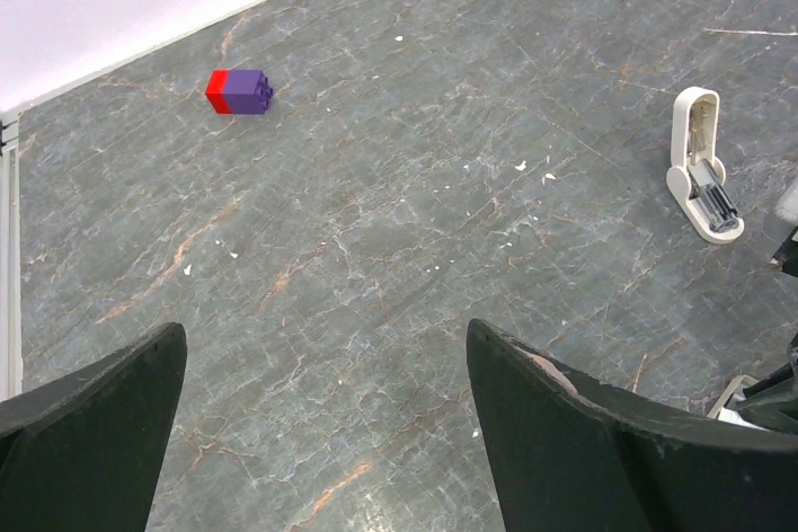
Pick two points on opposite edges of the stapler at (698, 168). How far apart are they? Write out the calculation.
True size ≈ 11.0 cm
Edge pixels: (683, 92), (713, 241)
Size in pixels = √((713 - 683)² + (241 - 92)²) = 152 px
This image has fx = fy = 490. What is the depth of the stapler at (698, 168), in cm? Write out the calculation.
Depth = focal length · true size / size in pixels = 490 · 11.0 / 152 = 35.5 cm
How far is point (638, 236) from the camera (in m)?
0.37
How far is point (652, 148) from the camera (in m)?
0.40
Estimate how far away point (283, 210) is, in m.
0.46
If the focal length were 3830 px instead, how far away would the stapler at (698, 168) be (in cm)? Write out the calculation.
Depth = focal length · true size / size in pixels = 3830 · 11.0 / 152 = 277.2 cm
